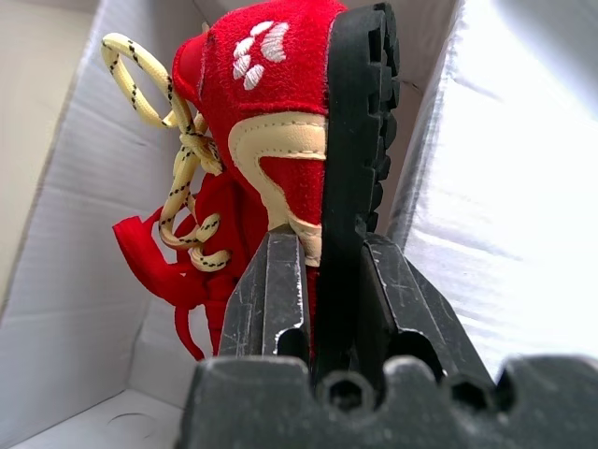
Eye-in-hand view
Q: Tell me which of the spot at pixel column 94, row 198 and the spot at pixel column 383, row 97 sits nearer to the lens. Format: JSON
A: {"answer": "spot at pixel column 383, row 97"}
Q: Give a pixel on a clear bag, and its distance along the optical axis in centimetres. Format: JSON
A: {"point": null, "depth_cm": null}
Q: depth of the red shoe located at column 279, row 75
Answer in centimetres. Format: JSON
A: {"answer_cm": 7.7}
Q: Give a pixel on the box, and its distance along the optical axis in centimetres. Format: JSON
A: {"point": [75, 234], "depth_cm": 17.8}
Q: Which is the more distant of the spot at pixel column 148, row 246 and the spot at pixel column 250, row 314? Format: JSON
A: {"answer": "spot at pixel column 148, row 246"}
